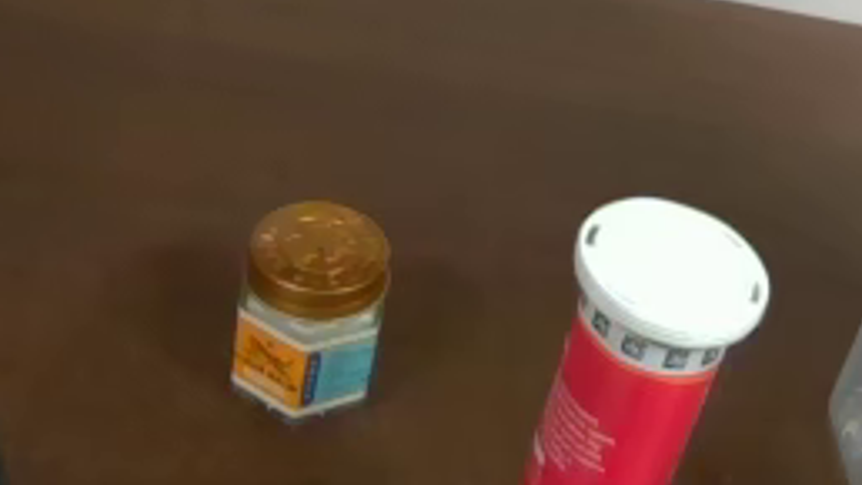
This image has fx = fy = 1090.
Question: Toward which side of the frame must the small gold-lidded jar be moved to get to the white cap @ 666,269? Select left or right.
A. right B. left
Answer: A

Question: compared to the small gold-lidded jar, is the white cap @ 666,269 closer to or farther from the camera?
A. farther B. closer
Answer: B

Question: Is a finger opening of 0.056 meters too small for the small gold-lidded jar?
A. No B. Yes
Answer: A

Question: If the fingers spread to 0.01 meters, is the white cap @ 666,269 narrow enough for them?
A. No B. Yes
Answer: A

